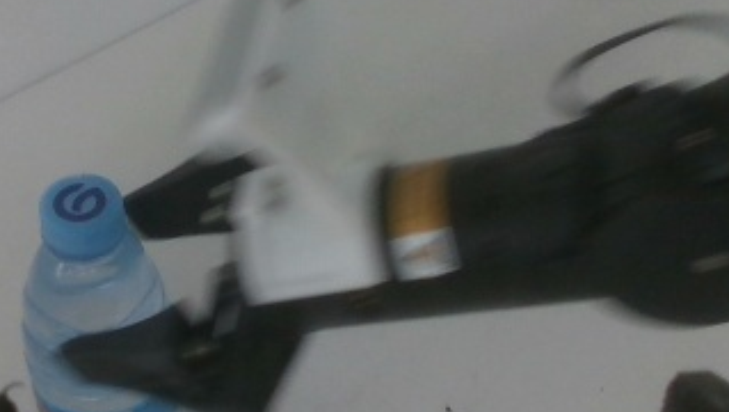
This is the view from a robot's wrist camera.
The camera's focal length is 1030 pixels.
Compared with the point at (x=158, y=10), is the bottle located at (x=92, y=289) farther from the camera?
no
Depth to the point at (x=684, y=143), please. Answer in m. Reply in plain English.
The camera is separated from the point at (x=684, y=143) by 0.296 m.
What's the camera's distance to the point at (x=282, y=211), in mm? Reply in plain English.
From the lens, the point at (x=282, y=211) is about 342 mm away.
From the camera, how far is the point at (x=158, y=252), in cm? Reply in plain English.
The depth of the point at (x=158, y=252) is 58.1 cm.
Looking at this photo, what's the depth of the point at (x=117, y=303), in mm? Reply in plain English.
The point at (x=117, y=303) lies at roughly 404 mm from the camera.
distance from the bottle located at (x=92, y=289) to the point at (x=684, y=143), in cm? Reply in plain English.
Between the bottle located at (x=92, y=289) and the point at (x=684, y=143), the distance is 22.3 cm.
